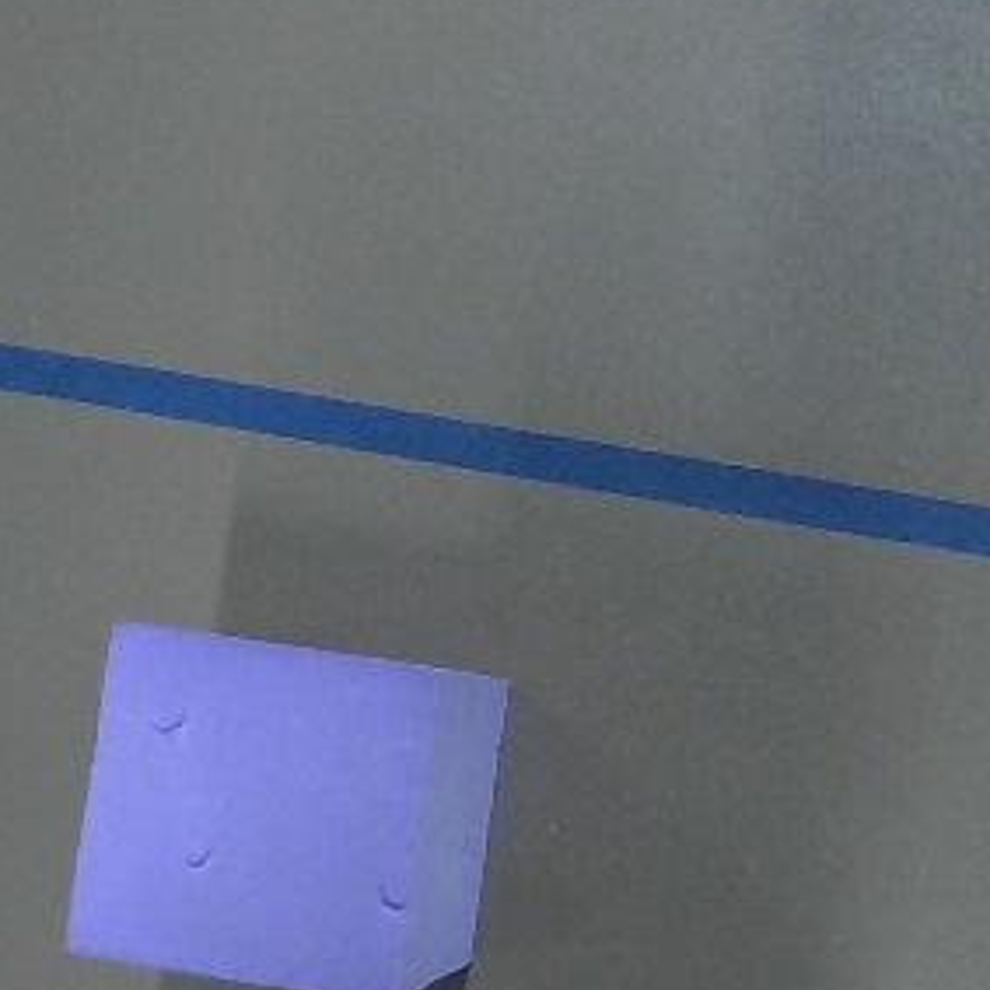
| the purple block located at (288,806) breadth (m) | 0.077 |
